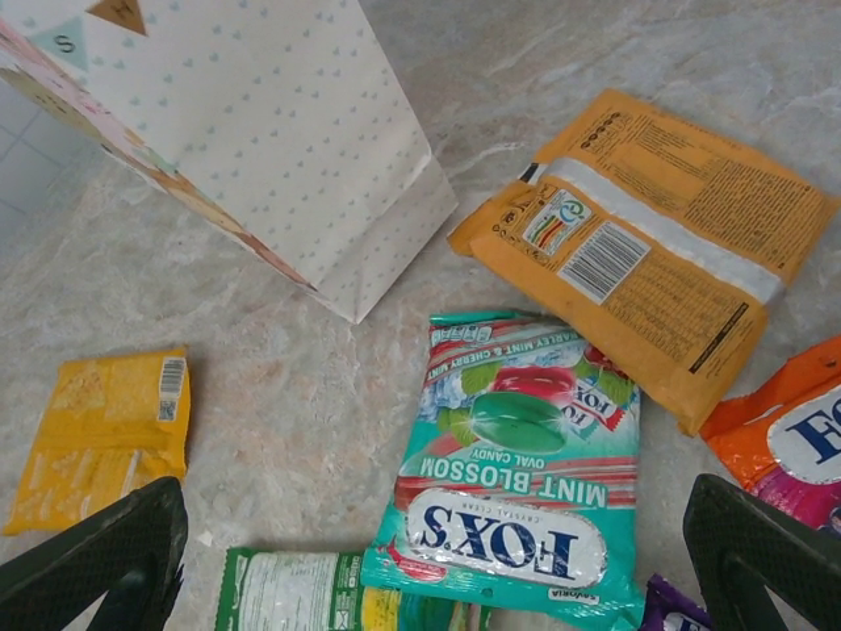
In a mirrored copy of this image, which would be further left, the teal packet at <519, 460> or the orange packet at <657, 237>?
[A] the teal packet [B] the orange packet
[B] the orange packet

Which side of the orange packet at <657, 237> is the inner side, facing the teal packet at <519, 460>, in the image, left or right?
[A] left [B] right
[A] left

